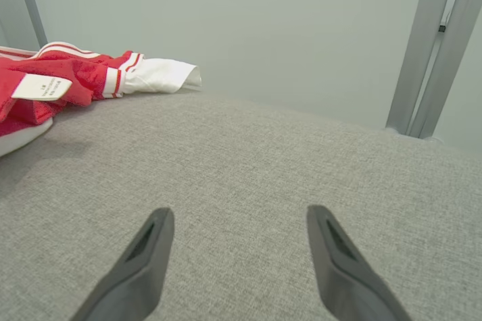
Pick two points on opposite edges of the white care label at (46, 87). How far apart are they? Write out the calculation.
Actual span: about 3.5 cm
Edge pixels: (17, 85), (66, 90)
Span in pixels = sqrt((66 - 17)^2 + (90 - 85)^2) = 49 px
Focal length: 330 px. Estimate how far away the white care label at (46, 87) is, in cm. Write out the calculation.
Depth = focal length * actual span / span in pixels = 330 * 3.5 / 49 = 23.6 cm
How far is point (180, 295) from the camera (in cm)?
15.0
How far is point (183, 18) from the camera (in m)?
0.691
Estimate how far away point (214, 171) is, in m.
0.228
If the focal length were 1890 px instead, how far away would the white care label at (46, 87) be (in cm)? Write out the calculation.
Depth = focal length * actual span / span in pixels = 1890 * 3.5 / 49 = 135.0 cm
